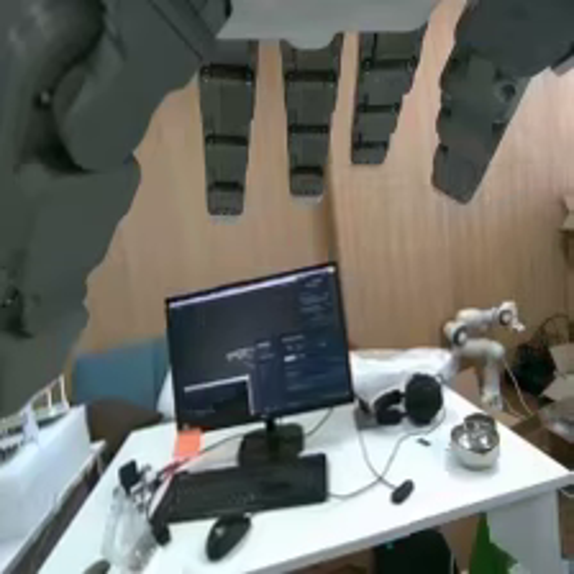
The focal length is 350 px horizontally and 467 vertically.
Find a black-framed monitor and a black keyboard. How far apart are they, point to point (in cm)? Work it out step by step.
Black-framed monitor: pixel (267, 349), depth ≈ 105.0 cm
Black keyboard: pixel (301, 480), depth ≈ 87.8 cm
Offset in the image plane ≈ 24.3 cm
Depth offset = 105.0 − 87.8 = 17.2 cm
Straight-line distance = √(offset in the image plane² + depth offset²) = √(24.3² + 17.2²) = 29.8 cm
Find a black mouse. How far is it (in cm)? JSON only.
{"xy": [226, 534], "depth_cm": 72.5}
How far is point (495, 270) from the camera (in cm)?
284.1
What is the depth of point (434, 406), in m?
1.021
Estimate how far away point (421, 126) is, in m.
2.696
